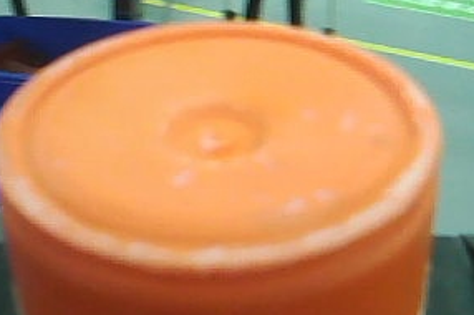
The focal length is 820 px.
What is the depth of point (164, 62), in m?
0.093
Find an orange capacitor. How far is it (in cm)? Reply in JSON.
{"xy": [216, 261], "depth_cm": 6.9}
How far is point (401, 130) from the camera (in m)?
0.082
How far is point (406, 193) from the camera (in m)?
0.074
